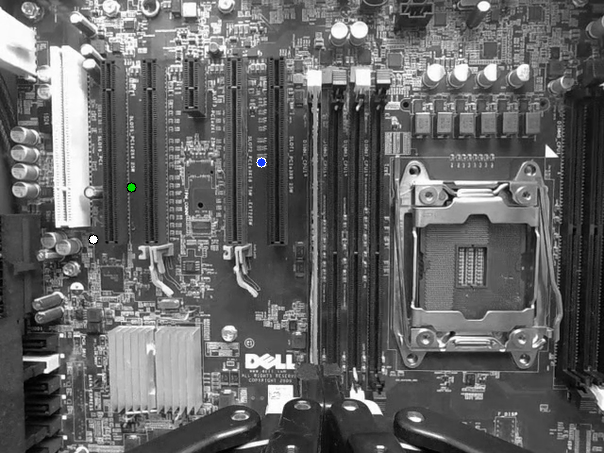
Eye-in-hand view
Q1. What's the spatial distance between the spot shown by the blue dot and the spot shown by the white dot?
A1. 10 cm

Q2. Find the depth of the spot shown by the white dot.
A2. 19 cm

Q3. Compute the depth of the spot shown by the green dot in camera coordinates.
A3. 19 cm

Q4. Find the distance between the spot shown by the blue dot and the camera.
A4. 19 cm

